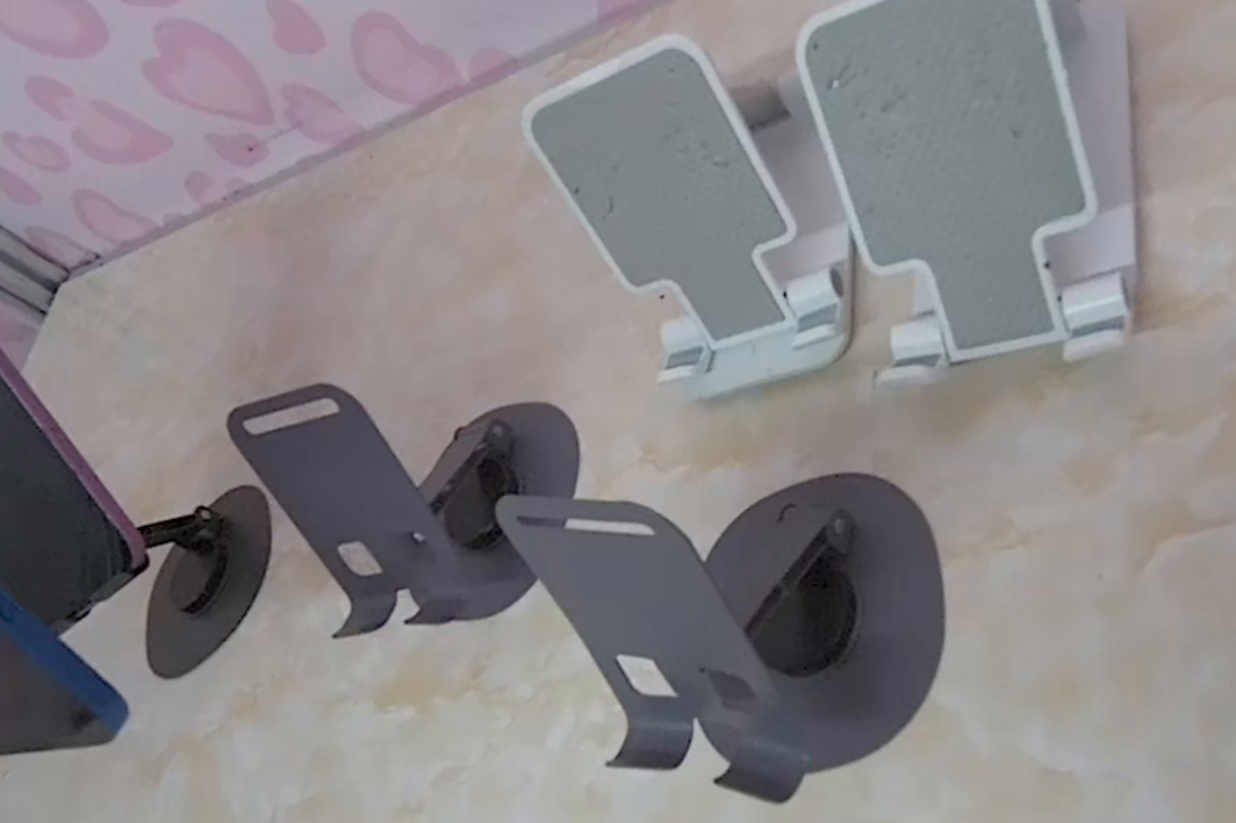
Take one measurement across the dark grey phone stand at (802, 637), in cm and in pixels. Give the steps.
Actual size ≈ 9.4 cm
Opposite edges: (591, 652), (944, 628)
Size in the image = √((944 − 591)² + (652 − 628)²) = 354 px
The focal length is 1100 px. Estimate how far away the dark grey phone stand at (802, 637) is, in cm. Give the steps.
Depth = focal length × actual size / size in the image = 1100 × 9.4 / 354 = 29.2 cm
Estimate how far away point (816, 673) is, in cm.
30.6
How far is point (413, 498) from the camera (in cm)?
34.6
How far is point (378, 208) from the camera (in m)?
0.56
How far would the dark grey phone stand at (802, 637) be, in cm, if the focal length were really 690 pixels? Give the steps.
Depth = focal length × actual size / size in the image = 690 × 9.4 / 354 = 18.3 cm
